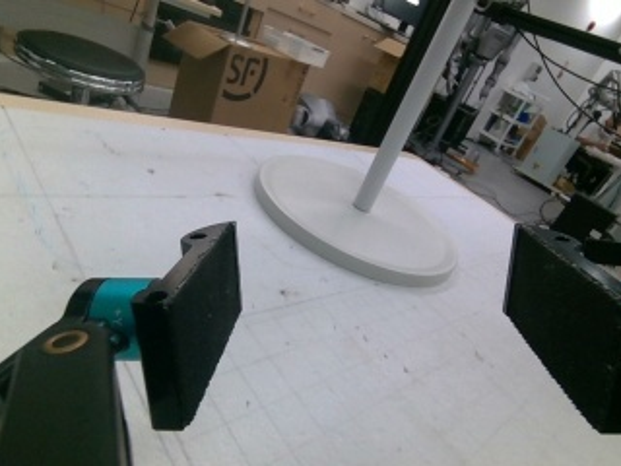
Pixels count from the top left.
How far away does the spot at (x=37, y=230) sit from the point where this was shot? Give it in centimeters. It's 23.8 cm away.
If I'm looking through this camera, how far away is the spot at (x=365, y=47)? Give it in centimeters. It's about 328.3 cm away.
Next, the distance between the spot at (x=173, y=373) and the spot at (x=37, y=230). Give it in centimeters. I'd say 21.3 cm.
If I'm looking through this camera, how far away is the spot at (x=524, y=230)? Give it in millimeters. Somewhere near 94 mm.
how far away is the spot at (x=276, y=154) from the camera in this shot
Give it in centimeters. That's 48.8 cm.
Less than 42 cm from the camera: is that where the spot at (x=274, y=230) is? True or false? true
